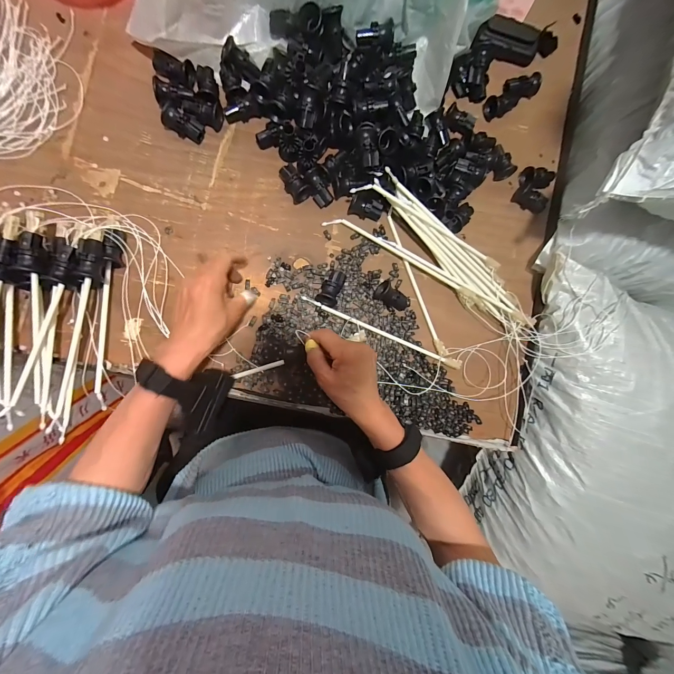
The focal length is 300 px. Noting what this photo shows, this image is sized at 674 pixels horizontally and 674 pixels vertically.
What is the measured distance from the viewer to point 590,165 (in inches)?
17.86

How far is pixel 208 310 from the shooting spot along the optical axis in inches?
12.72

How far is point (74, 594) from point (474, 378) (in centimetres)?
47.3

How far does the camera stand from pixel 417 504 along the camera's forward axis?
0.339 meters

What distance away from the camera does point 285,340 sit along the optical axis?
16.17 inches

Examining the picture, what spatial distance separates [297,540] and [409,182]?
1.387 feet

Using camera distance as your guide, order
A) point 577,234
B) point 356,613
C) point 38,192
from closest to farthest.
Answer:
point 356,613
point 38,192
point 577,234

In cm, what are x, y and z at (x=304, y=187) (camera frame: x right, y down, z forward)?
(-4.4, -20.4, 40.9)

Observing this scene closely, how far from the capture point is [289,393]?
1.347ft

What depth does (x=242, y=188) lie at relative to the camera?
1.377ft

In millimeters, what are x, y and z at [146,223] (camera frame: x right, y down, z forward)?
(-252, -150, 396)

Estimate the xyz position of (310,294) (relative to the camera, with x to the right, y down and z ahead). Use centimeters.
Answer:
(-3.8, -6.1, 42.3)

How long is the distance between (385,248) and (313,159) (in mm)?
157

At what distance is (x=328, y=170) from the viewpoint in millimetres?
415

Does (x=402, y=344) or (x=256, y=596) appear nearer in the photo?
(x=256, y=596)

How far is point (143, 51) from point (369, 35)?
304mm

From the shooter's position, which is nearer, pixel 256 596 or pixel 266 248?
pixel 256 596

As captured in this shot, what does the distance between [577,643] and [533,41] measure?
1464 millimetres

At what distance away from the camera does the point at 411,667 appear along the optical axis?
0.165 metres

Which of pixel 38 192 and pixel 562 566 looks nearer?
pixel 38 192

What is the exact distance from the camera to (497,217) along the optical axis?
0.472m

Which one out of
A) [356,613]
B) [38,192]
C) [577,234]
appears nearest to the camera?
[356,613]

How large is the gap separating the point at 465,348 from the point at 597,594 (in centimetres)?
46.0
